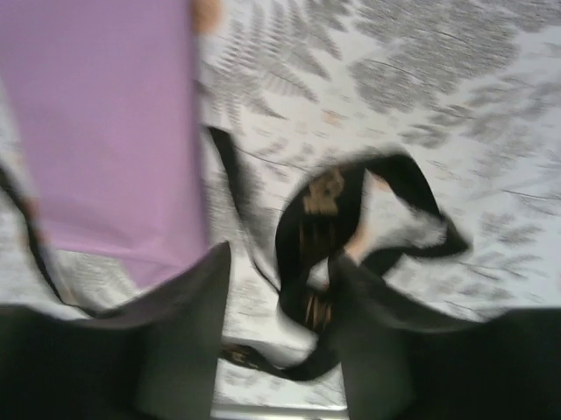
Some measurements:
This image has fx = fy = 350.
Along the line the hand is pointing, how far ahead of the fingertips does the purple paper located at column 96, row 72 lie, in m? 0.232 meters
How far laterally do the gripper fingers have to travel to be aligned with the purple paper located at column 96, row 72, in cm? 17.9 centimeters left
